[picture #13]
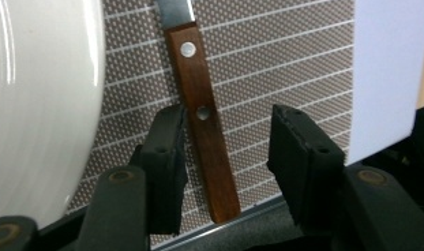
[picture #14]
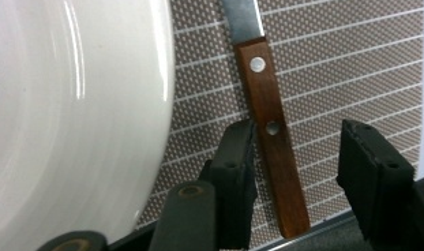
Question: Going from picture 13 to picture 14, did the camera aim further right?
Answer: no

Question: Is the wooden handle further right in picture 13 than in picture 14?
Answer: no

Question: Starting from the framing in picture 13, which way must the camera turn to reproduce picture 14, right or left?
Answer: left

